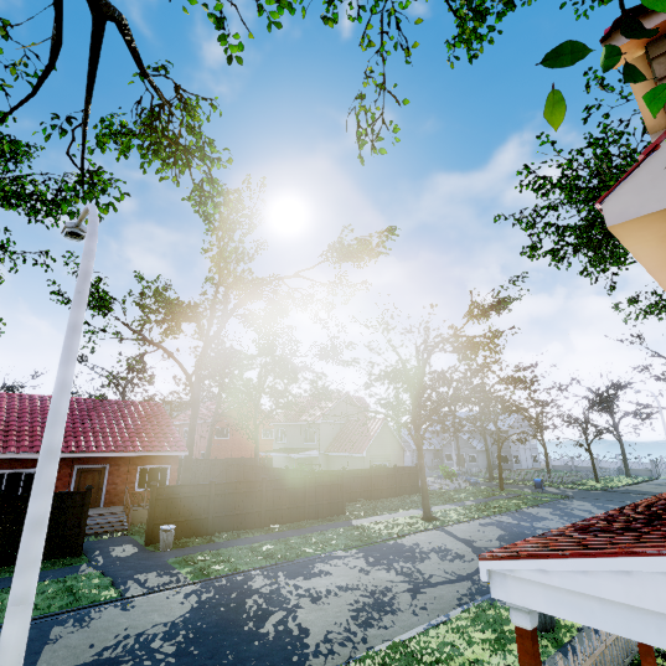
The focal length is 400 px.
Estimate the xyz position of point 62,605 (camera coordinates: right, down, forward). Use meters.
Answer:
(-7.97, 7.96, 11.56)

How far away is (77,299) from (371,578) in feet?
46.0

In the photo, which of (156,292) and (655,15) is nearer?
(655,15)

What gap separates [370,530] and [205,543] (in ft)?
28.6

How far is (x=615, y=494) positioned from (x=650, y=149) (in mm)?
47908

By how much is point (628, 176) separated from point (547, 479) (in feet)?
183

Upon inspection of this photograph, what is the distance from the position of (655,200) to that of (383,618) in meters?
12.4

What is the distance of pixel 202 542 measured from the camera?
729 inches

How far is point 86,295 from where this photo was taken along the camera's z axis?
5.48 m

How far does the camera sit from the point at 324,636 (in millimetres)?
10386

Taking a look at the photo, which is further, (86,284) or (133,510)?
(133,510)

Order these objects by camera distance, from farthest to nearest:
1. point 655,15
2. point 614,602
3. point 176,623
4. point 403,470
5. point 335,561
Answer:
point 403,470 > point 335,561 > point 176,623 > point 655,15 > point 614,602

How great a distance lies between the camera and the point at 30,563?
456 cm

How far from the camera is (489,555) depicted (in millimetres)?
3758

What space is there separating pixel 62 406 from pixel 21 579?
195 cm

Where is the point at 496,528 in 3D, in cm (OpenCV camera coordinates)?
(911, 1100, 2371)

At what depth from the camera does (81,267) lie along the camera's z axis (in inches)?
217

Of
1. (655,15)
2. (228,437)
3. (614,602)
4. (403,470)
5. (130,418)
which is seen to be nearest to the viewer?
(614,602)

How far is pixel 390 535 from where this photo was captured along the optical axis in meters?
21.2

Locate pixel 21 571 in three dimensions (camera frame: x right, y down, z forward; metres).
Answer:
(-3.62, 2.74, 4.51)

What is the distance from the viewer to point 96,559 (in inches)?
609

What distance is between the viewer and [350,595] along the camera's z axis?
43.0ft
